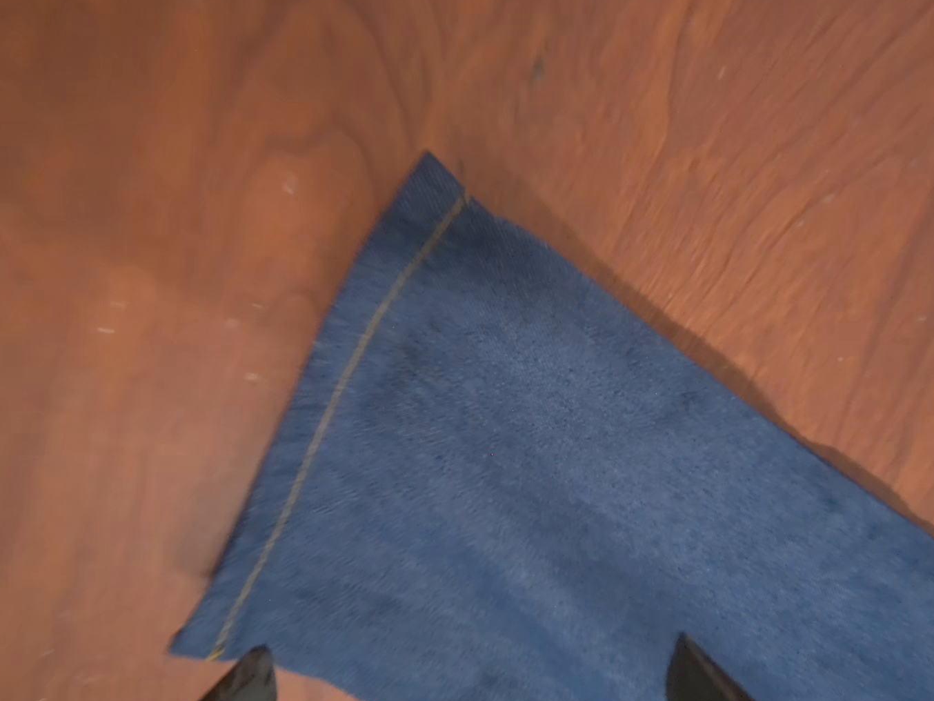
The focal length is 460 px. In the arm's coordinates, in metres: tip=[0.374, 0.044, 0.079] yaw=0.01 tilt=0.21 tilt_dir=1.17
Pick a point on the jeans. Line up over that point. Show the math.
Jeans: at (524, 499)
Spot straight below the gripper: (452, 493)
Error right in the picture ≈ 0.025 m
Error up in the picture ≈ -0.003 m
Picture right, in the arm's axes = (cos(yaw), sin(yaw)) = (cos(0.01), sin(0.01)) = (1.000, 0.010)
Picture up, in the arm's axes = (-sin(yaw), cos(yaw)) = (-0.010, 1.000)
Move = error right * picture right + error up * picture up = 0.025 * (1.000, 0.010) + (-0.003) * (-0.010, 1.000) = (0.025, -0.003) m
Target = tip + move = (0.374, 0.044) + (0.025, -0.003) = (0.399, 0.041) m
Length of the move = sqrt(0.025^2 + (-0.003)^2) = 0.025 m
Lined up before the move (within 0.02 m)? 0.025 >= 0.02, so no
